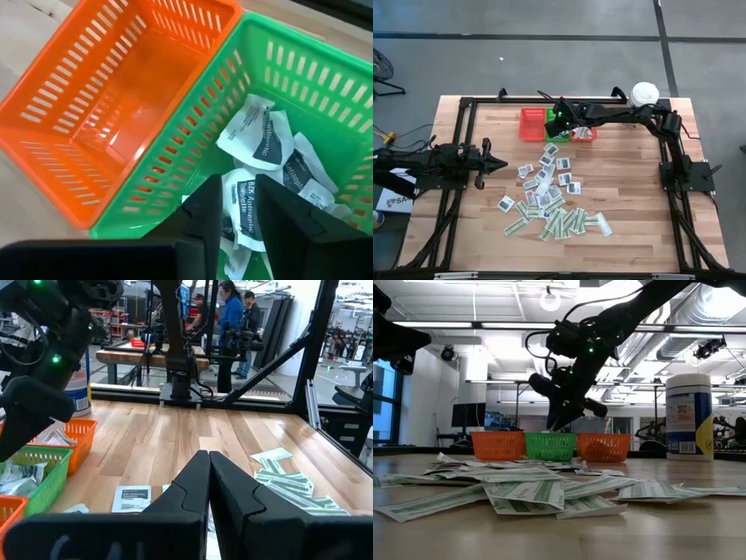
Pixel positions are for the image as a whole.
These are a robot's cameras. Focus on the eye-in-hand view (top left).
Query: Tell the distance of the fingers tips to the white packet at pixel (245,209). (in metres)
Result: roughly 0.046 m
